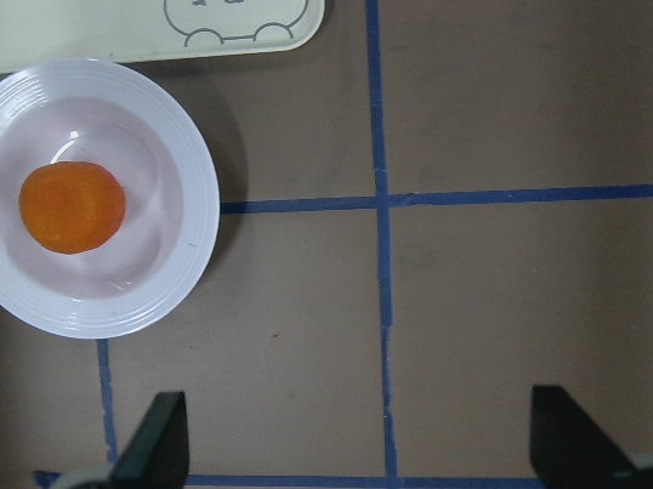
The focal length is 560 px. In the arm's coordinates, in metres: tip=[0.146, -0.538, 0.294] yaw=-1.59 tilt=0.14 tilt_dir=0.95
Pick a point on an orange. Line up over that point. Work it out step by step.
Orange: at (72, 200)
Going straight down, the gripper lands at: (371, 254)
Offset right in the picture ≈ -0.211 m
Offset up in the picture ≈ 0.052 m
Picture right, in the arm's axes = (cos(yaw), sin(yaw)) = (cos(-1.59), sin(-1.59)) = (-0.019, -1.000)
Picture up, in the arm's axes = (-sin(yaw), cos(yaw)) = (1.000, -0.019)
Move = offset right * picture right + offset up * picture up = -0.211 * (-0.019, -1.000) + 0.052 * (1.000, -0.019) = (0.056, 0.210) m
Goal = tip + move = (0.146, -0.538) + (0.056, 0.210) = (0.202, -0.328) m
Distance to move = sqrt(0.056^2 + 0.210^2) = 0.217 m
Lined up before moving (within 0.02 m)? 0.217 >= 0.02, so no
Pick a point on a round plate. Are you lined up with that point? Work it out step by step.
Round plate: at (74, 109)
Going straight down, the gripper lands at: (371, 254)
Offset right in the picture ≈ -0.232 m
Offset up in the picture ≈ 0.123 m
Picture right, in the arm's axes = (cos(yaw), sin(yaw)) = (cos(-1.59), sin(-1.59)) = (-0.019, -1.000)
Picture up, in the arm's axes = (-sin(yaw), cos(yaw)) = (1.000, -0.019)
Move = offset right * picture right + offset up * picture up = -0.232 * (-0.019, -1.000) + 0.123 * (1.000, -0.019) = (0.127, 0.230) m
Goal = tip + move = (0.146, -0.538) + (0.127, 0.230) = (0.273, -0.308) m
Distance to move = sqrt(0.127^2 + 0.230^2) = 0.263 m
Lined up (within 0.02 m)? 0.263 >= 0.02, so no
